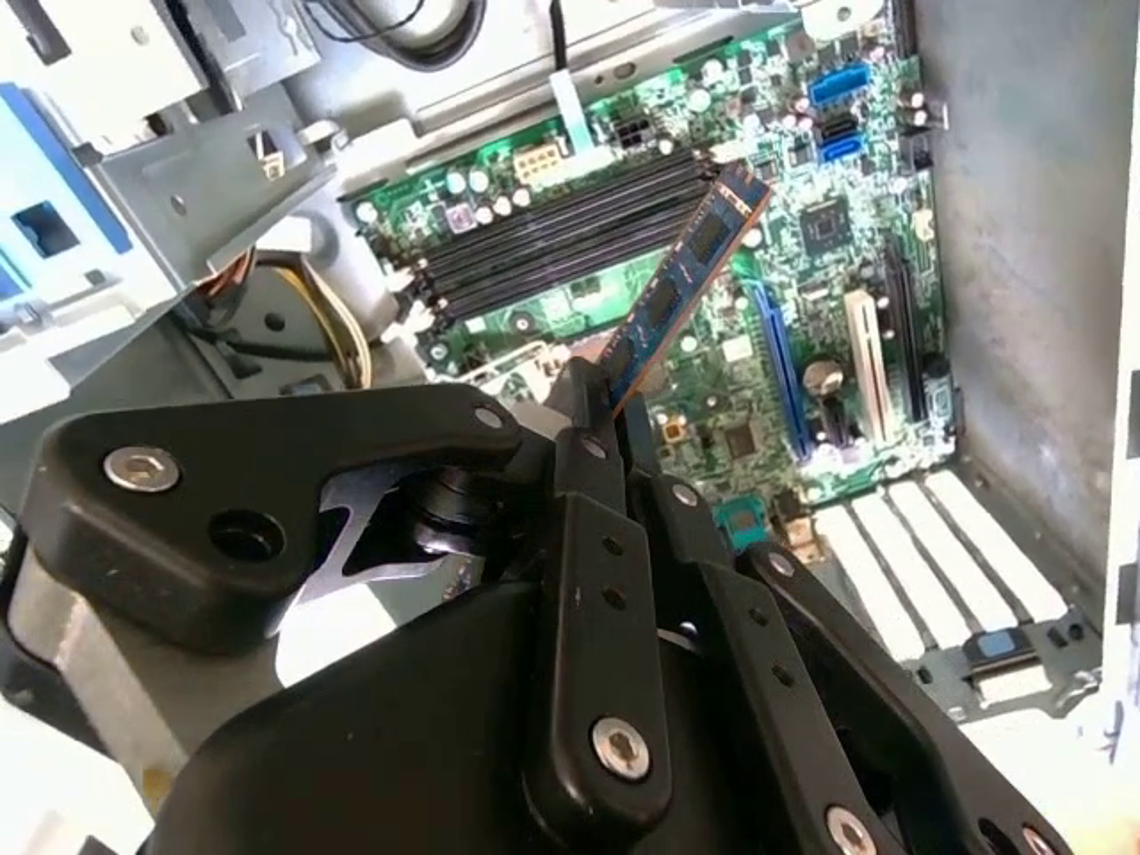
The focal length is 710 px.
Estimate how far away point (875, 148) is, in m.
0.303
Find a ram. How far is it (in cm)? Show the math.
Position in the image: (686, 287)
Endpoints: (609, 389), (752, 174)
Span in the image = √((752 − 609)² + (389 − 174)²) = 258 px
Actual span ≈ 5.0 cm
Distance = focal length × actual span ÷ span in the image = 710 × 5.0 ÷ 258 = 13.8 cm
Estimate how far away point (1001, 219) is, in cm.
27.3
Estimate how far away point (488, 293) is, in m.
0.325
